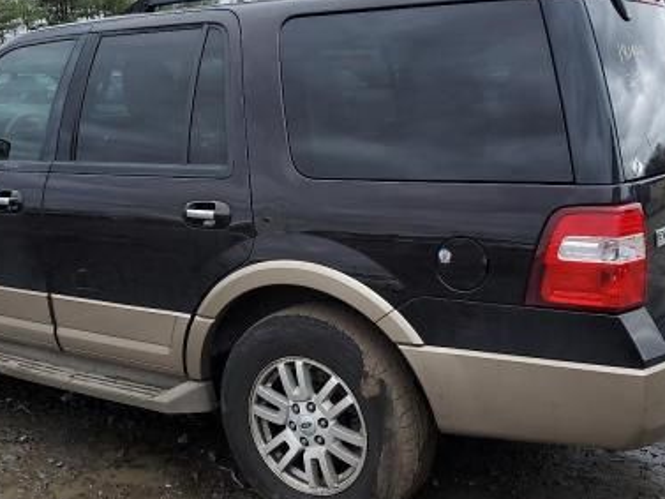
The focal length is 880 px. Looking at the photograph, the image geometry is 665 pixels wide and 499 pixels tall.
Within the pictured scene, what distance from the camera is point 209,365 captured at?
349 centimetres

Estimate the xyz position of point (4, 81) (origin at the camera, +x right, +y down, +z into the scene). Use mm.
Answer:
(-1561, -797, 4114)

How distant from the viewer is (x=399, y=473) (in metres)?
3.05

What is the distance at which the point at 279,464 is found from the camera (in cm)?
331

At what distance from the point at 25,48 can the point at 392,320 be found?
232 cm

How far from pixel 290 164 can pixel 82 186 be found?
3.39 feet

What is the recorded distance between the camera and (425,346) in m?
2.92

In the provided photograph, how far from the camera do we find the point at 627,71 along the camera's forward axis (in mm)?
2896

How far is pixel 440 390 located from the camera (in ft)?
9.63

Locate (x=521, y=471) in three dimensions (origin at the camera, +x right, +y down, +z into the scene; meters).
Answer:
(0.79, 0.93, 3.76)

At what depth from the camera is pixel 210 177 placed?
10.9 ft

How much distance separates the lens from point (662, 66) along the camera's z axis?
3.20m

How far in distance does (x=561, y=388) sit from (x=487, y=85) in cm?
98

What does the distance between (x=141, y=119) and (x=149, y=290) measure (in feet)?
2.32

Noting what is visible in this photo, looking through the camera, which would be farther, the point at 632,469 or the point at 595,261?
the point at 632,469

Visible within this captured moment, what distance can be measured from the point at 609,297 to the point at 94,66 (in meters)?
2.35

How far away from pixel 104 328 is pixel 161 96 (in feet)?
3.28

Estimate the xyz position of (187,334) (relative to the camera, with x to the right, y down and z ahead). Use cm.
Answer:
(-57, 33, 342)

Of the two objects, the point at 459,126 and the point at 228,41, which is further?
the point at 228,41

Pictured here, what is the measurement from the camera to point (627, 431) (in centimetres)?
274

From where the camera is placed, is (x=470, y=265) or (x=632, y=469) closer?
(x=470, y=265)
